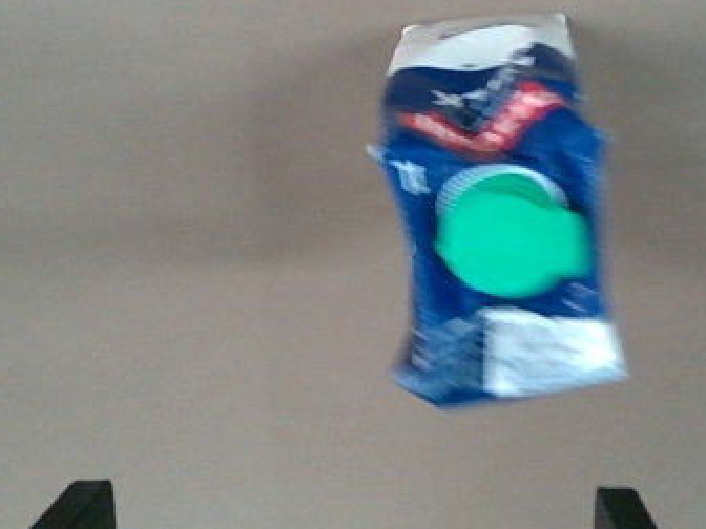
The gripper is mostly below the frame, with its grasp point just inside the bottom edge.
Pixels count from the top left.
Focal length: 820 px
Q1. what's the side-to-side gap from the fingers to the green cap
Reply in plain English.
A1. 3.4cm right, roughly.

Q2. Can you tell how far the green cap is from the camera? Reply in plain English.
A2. The green cap sits about 20.8cm away.

